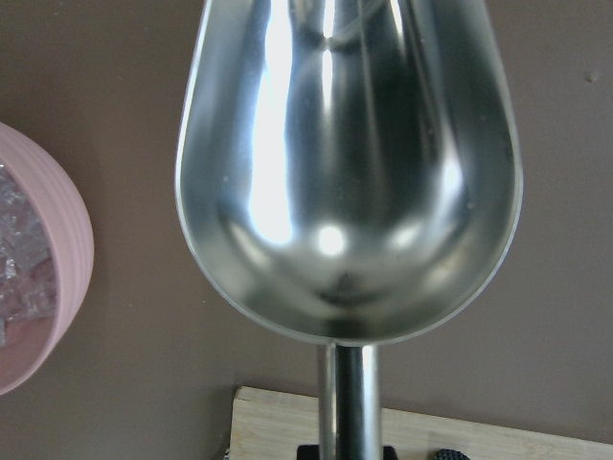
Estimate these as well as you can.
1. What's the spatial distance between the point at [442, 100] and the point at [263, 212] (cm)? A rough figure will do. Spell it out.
seven centimetres
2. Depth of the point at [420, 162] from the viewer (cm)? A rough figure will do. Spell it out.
fifteen centimetres
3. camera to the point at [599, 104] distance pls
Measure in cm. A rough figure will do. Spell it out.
twenty-nine centimetres
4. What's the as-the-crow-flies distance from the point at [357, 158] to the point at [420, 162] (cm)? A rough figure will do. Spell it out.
two centimetres
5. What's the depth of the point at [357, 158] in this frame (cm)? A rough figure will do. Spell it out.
fifteen centimetres
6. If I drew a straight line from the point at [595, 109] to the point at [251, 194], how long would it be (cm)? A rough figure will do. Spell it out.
twenty-six centimetres
